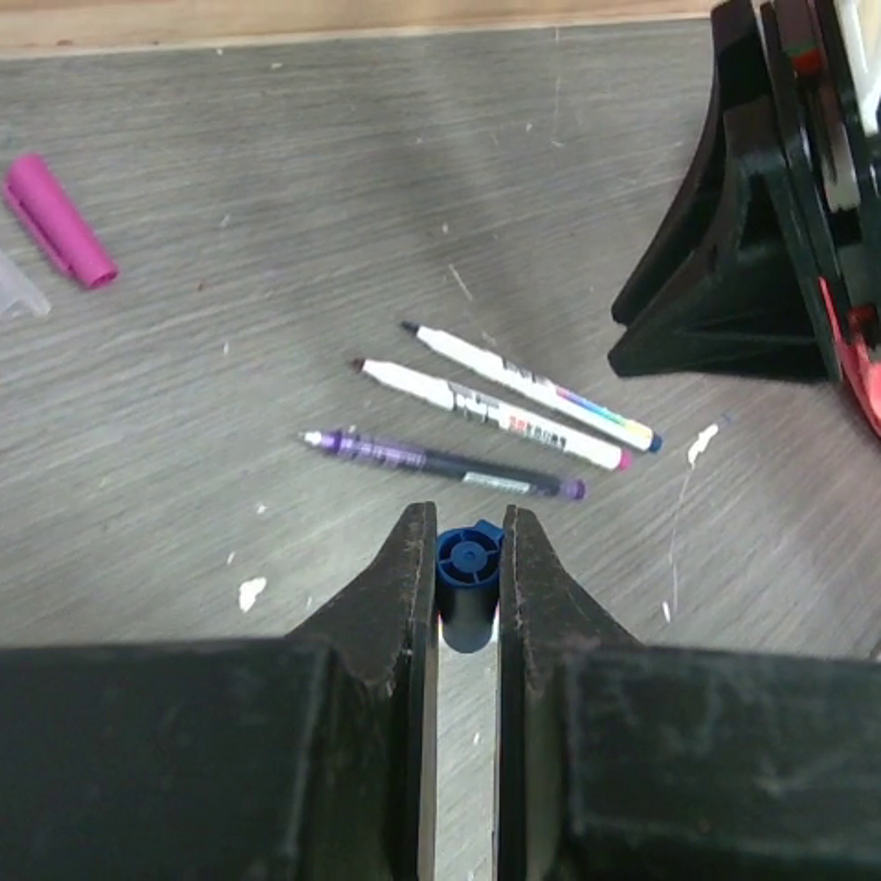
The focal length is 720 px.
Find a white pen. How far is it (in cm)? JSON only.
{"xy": [434, 390], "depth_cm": 27.5}
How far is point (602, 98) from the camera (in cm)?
39.3
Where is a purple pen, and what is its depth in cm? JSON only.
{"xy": [345, 445], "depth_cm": 25.0}
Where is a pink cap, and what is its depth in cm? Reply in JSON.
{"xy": [35, 193], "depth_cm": 21.4}
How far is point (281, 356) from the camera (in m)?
0.25
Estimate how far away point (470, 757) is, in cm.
25.4
